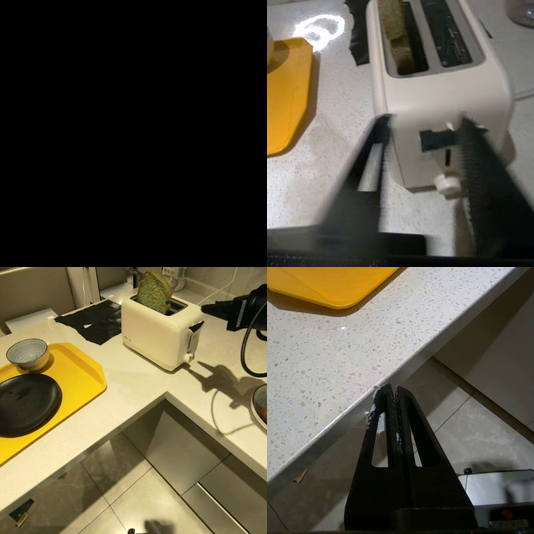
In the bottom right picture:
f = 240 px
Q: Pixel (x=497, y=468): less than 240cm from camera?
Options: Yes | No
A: Yes
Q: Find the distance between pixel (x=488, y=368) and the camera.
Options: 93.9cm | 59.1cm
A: 93.9cm
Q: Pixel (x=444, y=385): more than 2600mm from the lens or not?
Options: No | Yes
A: No
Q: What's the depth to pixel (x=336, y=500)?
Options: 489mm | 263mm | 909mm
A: 909mm
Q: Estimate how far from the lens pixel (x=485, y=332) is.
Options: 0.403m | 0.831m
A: 0.831m
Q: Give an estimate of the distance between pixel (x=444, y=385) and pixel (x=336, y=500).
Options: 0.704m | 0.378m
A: 0.704m
